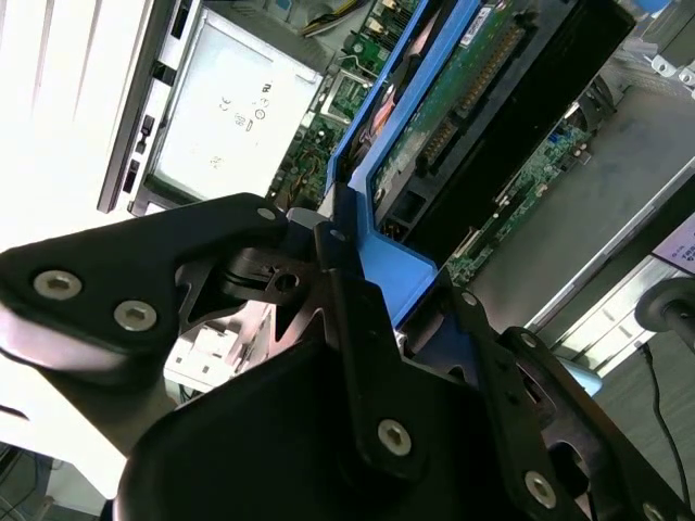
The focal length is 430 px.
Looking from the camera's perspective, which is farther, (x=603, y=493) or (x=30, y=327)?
(x=603, y=493)

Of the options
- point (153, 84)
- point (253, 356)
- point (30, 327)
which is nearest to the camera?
point (30, 327)

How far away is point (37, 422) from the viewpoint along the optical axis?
7.1 centimetres

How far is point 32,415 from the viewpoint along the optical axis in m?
0.070

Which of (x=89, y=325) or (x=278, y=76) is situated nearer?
(x=89, y=325)

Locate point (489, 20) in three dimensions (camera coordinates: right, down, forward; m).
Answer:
(0.040, -0.066, 0.118)

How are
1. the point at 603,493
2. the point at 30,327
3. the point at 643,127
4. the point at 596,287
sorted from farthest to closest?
the point at 643,127 > the point at 596,287 > the point at 603,493 > the point at 30,327

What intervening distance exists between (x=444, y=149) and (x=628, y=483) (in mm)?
88

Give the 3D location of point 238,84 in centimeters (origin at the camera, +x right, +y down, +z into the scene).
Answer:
(-6.8, -11.0, 27.0)

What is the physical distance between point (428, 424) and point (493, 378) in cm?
2.6

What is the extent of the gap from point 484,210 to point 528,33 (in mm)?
46

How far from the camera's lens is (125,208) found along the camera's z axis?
1.004 feet

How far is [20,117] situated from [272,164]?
0.332 metres

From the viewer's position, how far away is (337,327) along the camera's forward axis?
82 mm

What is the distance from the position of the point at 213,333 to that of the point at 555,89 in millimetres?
522

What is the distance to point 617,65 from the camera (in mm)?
362

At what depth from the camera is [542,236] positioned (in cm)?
41.2

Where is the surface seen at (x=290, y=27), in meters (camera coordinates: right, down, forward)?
(-0.049, -0.204, 0.378)

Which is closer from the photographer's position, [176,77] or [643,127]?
[176,77]

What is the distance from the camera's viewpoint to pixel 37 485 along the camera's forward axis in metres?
1.994

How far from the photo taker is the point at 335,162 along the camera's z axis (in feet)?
0.729

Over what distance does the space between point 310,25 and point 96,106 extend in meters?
0.238

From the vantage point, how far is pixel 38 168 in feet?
1.540
